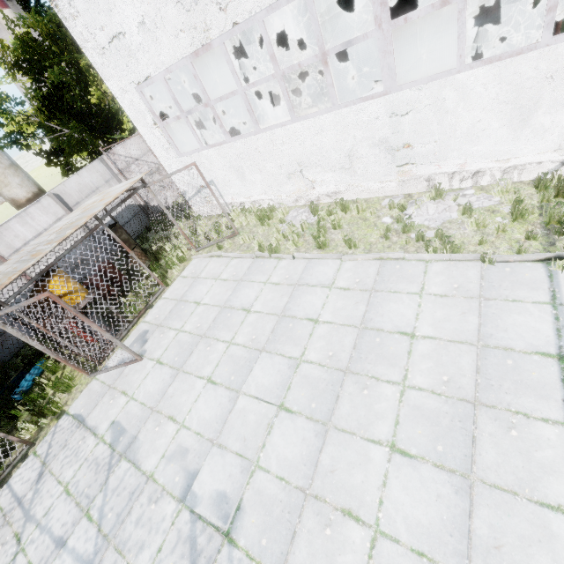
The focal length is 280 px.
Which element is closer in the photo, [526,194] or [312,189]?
[526,194]

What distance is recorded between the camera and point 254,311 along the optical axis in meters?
7.40

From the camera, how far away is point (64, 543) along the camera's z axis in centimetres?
513

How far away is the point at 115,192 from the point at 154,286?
341cm

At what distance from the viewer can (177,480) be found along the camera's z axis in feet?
16.8

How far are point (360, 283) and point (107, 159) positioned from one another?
13357 mm

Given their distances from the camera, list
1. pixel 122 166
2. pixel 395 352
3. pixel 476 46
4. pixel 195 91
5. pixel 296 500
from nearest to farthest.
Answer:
pixel 296 500 → pixel 395 352 → pixel 476 46 → pixel 195 91 → pixel 122 166

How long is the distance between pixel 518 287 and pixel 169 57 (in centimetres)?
1055

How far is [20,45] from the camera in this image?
12.3 meters

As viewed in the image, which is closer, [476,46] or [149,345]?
[149,345]

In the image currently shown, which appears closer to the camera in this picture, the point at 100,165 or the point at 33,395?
the point at 33,395

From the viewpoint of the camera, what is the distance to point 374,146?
771 cm

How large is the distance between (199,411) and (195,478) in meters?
1.23

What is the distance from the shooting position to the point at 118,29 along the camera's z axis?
8250mm

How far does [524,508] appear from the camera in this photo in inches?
129

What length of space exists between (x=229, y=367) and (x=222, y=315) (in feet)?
5.78

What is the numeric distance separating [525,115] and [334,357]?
21.3 ft

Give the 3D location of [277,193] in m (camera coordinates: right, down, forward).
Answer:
(-0.18, -3.27, 10.40)

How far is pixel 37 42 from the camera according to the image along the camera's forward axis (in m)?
13.1

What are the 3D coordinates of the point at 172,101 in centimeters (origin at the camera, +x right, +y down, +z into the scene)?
(-460, -756, 1184)

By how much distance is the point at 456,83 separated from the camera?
237 inches

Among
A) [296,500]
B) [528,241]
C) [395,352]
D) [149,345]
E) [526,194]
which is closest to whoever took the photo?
[296,500]

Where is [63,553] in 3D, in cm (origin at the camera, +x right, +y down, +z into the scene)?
(-387, 483, 501)
